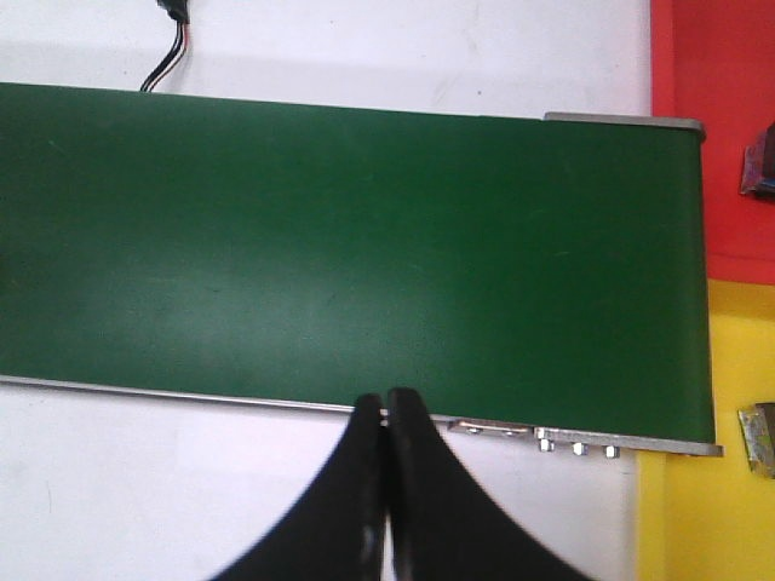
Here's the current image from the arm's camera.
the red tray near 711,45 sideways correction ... 20 centimetres right
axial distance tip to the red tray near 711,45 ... 32 centimetres
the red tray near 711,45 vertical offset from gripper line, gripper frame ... 7 centimetres up
